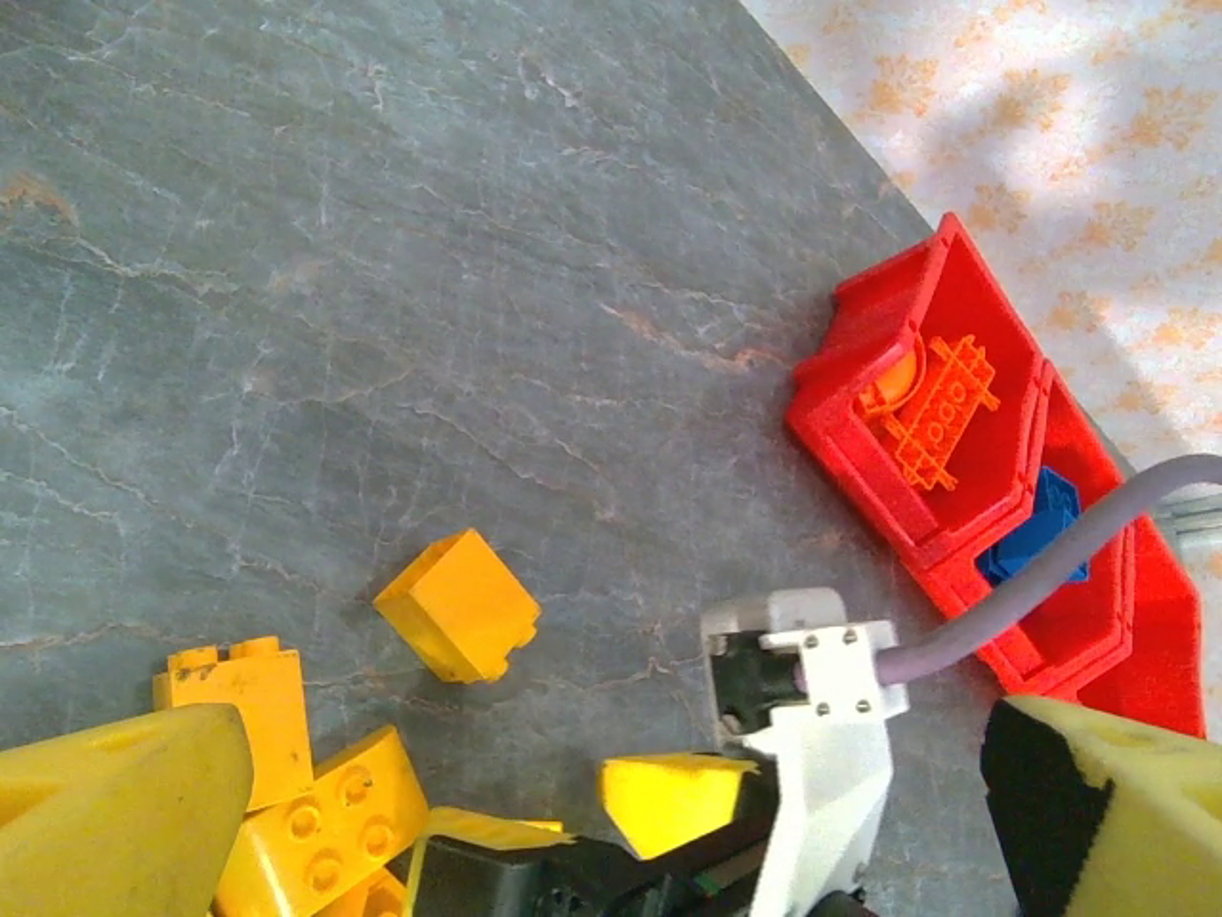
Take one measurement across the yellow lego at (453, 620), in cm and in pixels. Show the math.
Actual span: about 4.1 cm
Endpoints: (418, 652), (510, 571)
Apparent span = sqrt((510 - 418)^2 + (652 - 571)^2) = 123 px
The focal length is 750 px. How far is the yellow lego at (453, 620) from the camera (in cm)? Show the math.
Depth = focal length * actual span / apparent span = 750 * 4.1 / 123 = 25.0 cm
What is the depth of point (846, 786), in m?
0.172
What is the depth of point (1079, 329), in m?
0.707
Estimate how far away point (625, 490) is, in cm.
33.8
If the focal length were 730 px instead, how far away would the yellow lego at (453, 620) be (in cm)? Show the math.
Depth = focal length * actual span / apparent span = 730 * 4.1 / 123 = 24.3 cm
